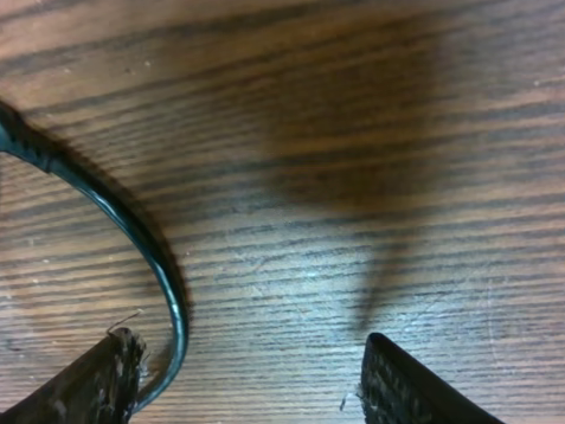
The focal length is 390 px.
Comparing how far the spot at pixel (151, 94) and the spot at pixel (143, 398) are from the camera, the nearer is the spot at pixel (151, 94).
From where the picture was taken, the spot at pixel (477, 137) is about 81 millimeters away.
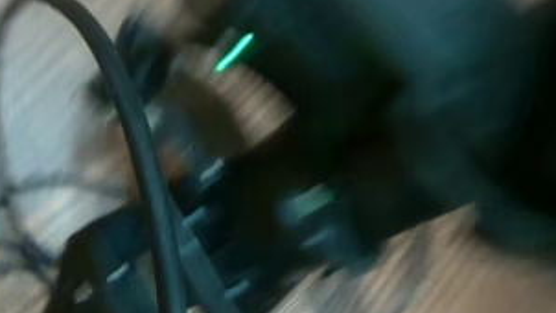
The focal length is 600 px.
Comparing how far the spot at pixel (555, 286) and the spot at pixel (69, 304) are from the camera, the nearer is the spot at pixel (69, 304).
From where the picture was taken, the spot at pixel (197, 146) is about 250 millimeters away.
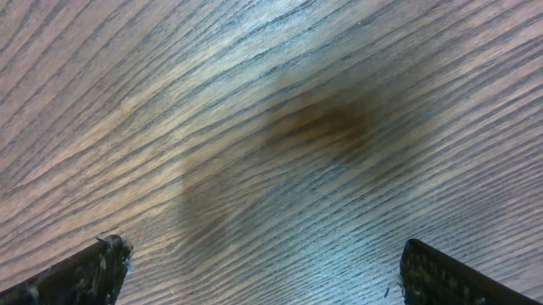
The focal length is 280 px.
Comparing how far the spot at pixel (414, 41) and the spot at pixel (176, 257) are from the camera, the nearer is the spot at pixel (414, 41).
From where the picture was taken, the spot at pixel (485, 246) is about 126 millimeters away.
